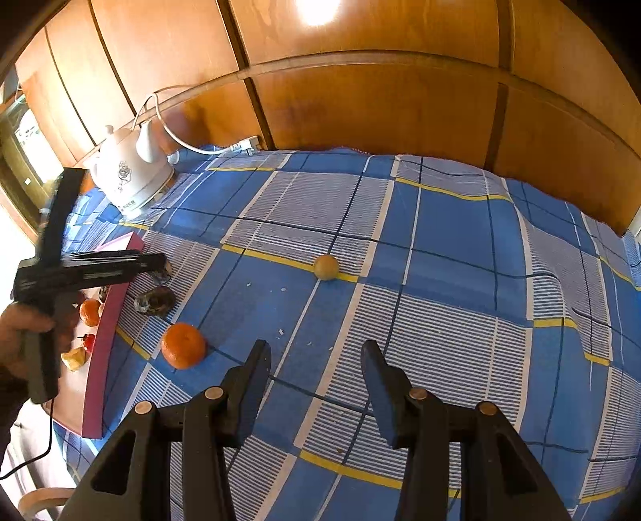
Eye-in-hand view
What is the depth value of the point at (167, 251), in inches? 11.7
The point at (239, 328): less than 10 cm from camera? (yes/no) No.
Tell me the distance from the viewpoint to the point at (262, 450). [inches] 6.0
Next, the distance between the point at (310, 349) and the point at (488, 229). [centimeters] 23.1
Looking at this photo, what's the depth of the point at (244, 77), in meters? 0.302
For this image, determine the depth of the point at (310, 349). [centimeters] 19.7
